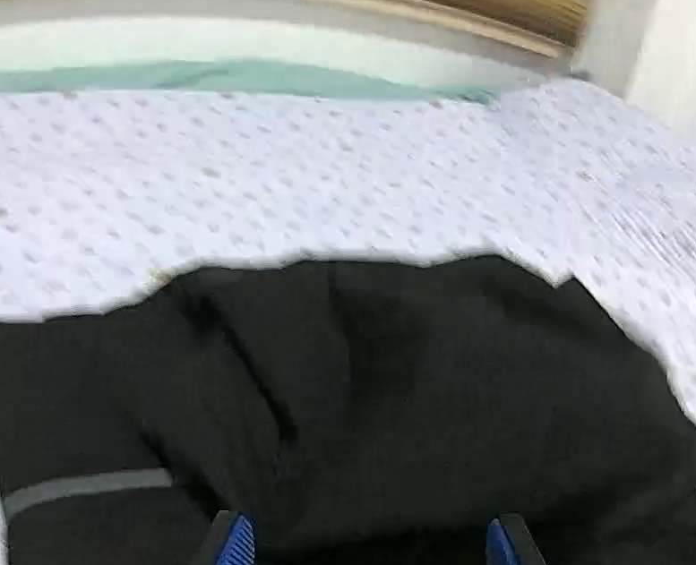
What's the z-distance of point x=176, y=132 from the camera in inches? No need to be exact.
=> 25 inches.
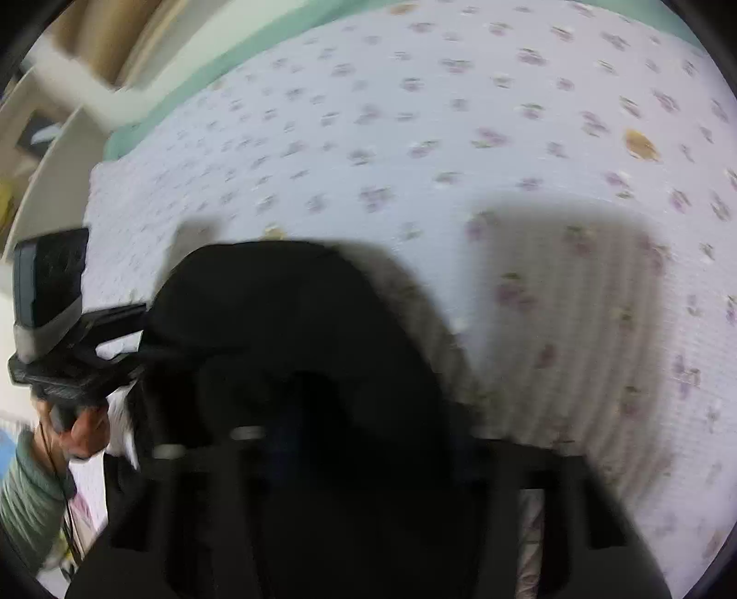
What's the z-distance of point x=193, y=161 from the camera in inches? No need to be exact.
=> 9 inches.
